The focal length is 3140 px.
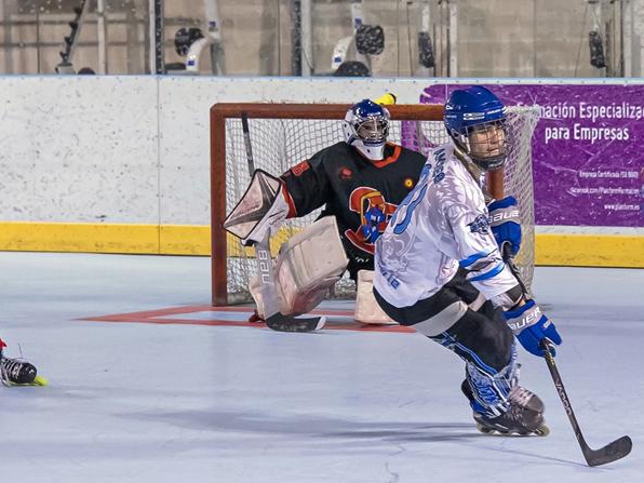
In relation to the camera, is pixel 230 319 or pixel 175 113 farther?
pixel 175 113

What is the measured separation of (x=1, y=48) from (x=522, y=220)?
8900 millimetres

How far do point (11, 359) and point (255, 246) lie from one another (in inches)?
147

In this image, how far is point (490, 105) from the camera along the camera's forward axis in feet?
29.5

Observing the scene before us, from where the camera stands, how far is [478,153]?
901 cm

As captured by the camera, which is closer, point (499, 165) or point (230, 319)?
point (499, 165)

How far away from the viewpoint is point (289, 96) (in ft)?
70.0

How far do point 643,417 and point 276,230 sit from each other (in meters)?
5.53

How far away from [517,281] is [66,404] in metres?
2.58

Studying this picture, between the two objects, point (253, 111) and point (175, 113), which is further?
point (175, 113)

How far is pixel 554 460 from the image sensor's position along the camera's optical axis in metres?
8.84

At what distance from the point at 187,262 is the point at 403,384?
31.3 feet

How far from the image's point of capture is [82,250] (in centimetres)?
2219

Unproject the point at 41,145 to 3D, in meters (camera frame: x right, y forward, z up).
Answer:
(-1.98, 22.18, 0.68)

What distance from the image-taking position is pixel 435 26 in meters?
22.2

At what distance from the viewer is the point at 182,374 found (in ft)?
40.0

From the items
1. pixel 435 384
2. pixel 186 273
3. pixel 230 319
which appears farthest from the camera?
pixel 186 273

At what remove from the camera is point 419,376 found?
472 inches

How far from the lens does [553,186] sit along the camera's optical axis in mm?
19886

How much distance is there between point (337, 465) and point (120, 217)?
13.3 m

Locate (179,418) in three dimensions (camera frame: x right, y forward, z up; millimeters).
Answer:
(-467, 10332, -582)

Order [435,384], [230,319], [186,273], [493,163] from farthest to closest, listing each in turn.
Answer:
[186,273] > [230,319] > [435,384] > [493,163]

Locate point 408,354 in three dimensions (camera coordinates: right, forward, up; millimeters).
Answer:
(363, 13135, -474)
